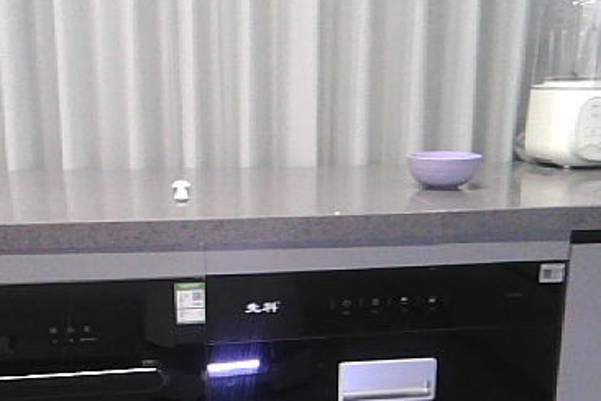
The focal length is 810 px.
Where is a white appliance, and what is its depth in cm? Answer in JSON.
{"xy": [583, 110], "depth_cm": 163.8}
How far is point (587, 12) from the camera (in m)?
1.647
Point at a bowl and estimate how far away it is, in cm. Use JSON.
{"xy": [437, 168], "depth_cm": 143.2}
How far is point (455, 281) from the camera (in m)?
1.272
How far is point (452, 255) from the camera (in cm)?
126.0
